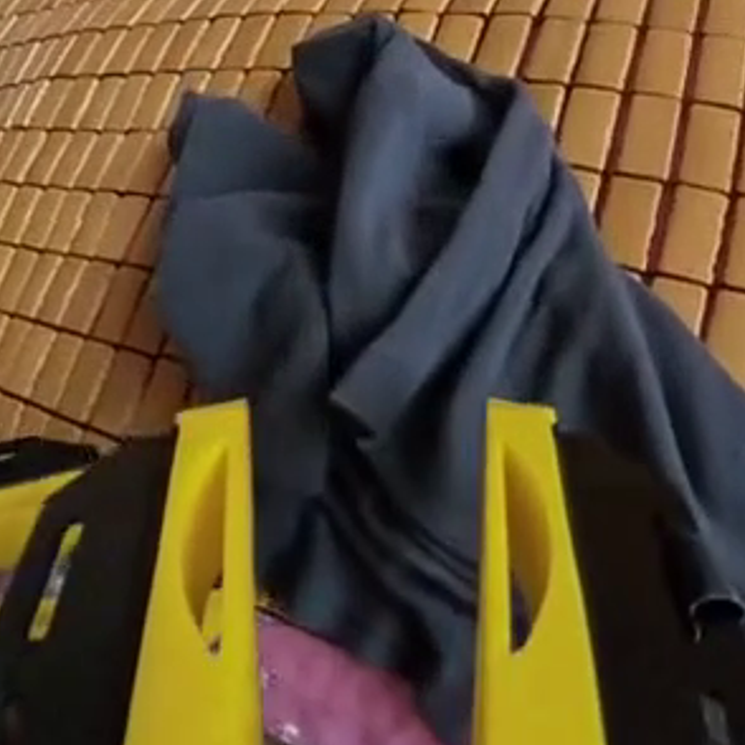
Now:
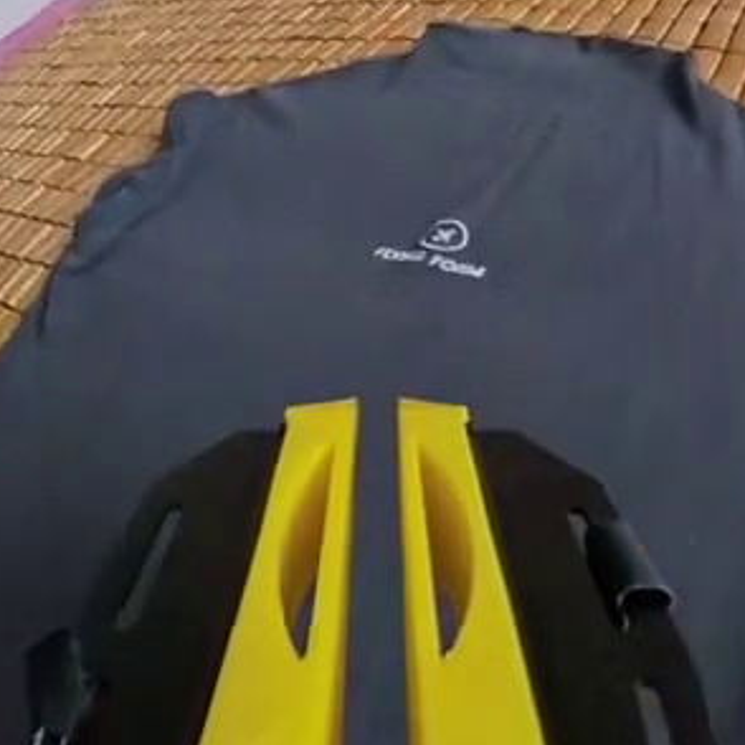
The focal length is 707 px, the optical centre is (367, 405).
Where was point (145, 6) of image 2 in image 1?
out of view
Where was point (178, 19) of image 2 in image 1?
out of view
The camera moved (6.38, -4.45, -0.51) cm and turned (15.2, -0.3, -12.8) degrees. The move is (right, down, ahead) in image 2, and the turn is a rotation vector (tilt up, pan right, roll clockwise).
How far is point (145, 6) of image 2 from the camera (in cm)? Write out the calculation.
Match in image 1: out of view, so can't triangulate
Depth ≈ 86.6 cm
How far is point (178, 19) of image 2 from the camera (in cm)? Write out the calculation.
Match in image 1: out of view, so can't triangulate
Depth ≈ 78.5 cm
